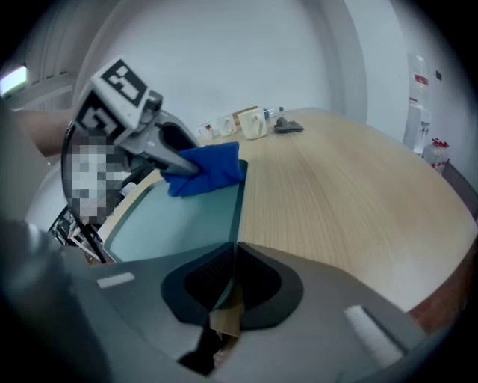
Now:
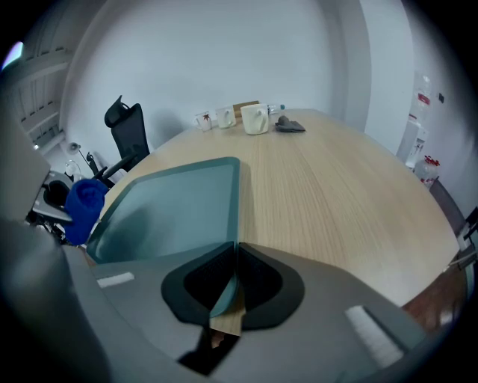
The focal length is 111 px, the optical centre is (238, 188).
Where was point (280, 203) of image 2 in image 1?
[278, 202]
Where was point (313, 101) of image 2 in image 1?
[311, 99]
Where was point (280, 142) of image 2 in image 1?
[279, 143]
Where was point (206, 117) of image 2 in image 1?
[208, 127]
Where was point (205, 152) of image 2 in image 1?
hidden
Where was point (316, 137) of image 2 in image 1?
[315, 134]
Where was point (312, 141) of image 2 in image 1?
[311, 139]
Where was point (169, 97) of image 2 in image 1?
[172, 111]
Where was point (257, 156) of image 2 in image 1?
[256, 160]
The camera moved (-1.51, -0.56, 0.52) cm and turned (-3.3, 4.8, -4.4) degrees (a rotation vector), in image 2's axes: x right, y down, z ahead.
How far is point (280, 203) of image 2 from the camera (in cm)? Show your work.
In image 1: (278, 202)
Lens distortion: small
Without the rotation = (278, 202) rotated by (3.3, -4.8, 4.4) degrees = (267, 198)
Parallax in x = 267 - 280 = -13 px
Pixels from centre = 267 - 238 = 29 px
Depth = (focal length * move right - pixels from centre * move ahead) / parallax = (111 * (-1.51) - 29 * 0.52) / (-13) = (-167.61 - 15.08) / (-13) = -182.69 / (-13) = 14.1 cm
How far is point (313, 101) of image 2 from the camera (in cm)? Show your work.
In image 1: (311, 99)
Lens distortion: too large to triangulate
Depth: about 60.0 cm
